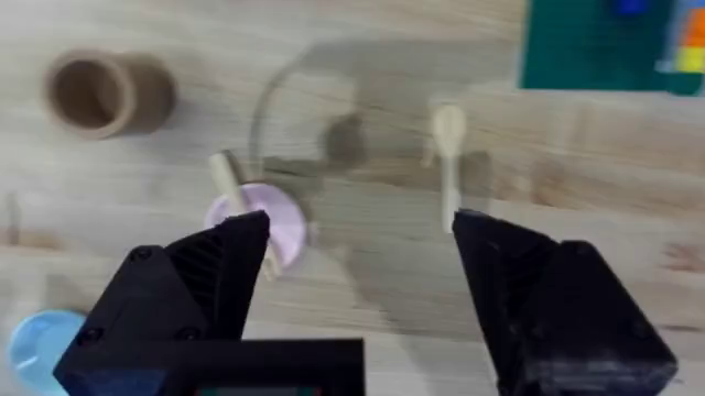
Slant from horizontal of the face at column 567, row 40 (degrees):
2°
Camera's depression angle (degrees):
77°
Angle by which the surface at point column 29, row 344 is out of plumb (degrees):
63°
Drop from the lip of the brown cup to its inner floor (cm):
4.5 centimeters
